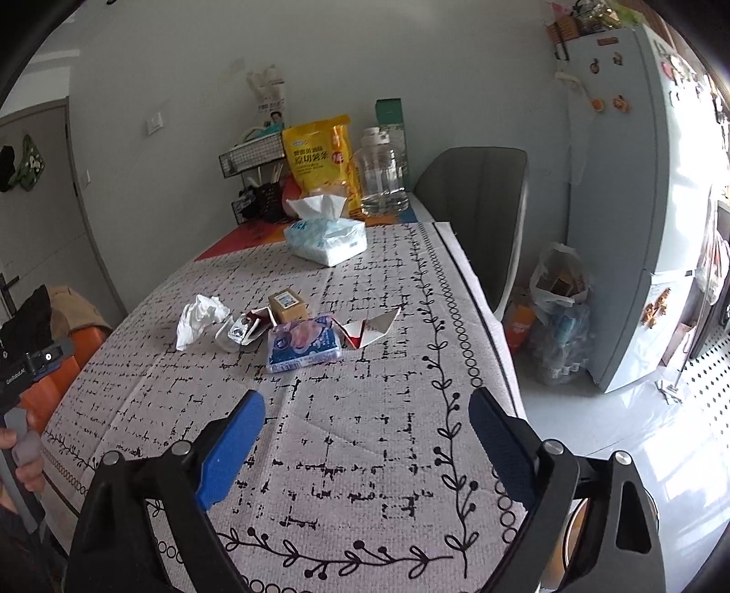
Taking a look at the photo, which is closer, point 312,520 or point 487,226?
point 312,520

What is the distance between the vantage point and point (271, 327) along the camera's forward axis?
329 millimetres

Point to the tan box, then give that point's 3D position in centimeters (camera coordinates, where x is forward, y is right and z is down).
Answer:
(287, 304), at (31.7, -9.0, -1.0)

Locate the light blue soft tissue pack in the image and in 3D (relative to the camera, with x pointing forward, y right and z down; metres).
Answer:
[326, 237], at (0.435, -0.060, -0.120)

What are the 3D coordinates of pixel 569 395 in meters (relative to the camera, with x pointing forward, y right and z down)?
(0.901, 0.850, 0.342)

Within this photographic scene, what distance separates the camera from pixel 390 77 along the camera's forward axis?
0.753 metres

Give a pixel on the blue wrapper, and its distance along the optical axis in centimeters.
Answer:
[303,344], 26.2 centimeters

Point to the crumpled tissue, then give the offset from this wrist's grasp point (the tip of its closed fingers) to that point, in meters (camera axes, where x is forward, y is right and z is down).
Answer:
(198,319), offset (0.207, -0.228, -0.028)

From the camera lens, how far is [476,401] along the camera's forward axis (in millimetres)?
98

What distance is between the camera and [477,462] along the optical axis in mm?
160

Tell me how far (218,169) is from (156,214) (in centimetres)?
45.1

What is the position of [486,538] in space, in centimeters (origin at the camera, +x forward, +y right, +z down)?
(11.3, 7.2, 13.3)

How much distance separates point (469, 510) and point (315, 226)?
0.455 m

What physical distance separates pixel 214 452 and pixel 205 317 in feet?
1.068

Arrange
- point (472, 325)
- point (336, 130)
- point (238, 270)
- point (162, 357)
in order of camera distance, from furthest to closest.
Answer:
point (336, 130) > point (238, 270) > point (162, 357) > point (472, 325)

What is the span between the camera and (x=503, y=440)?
0.246 ft

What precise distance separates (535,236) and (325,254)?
3.426ft

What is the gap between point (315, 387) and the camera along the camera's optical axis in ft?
0.796

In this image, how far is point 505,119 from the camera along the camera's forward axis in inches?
31.16

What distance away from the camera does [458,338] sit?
268 millimetres

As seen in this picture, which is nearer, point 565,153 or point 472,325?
point 472,325
